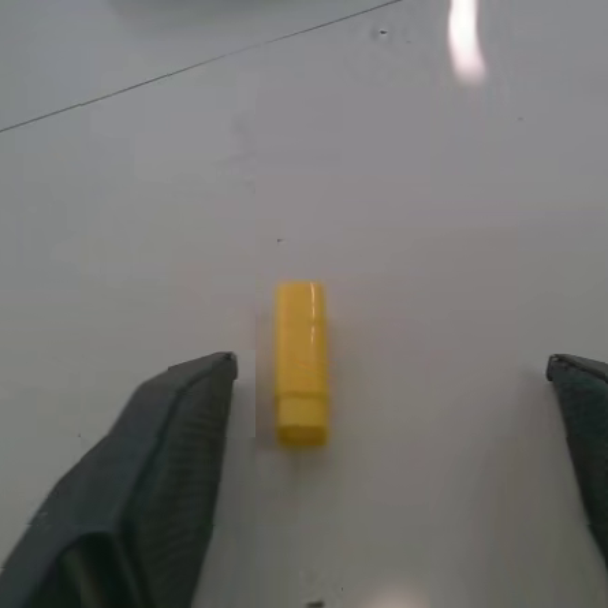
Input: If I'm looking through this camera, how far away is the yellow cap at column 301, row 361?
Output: 3.6 in.
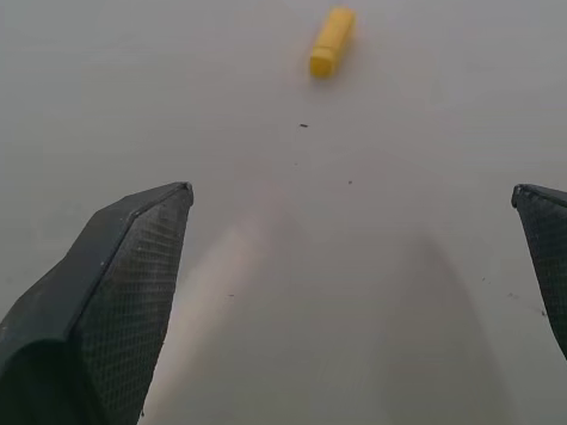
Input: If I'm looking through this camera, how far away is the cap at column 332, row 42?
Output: 6.6 in.
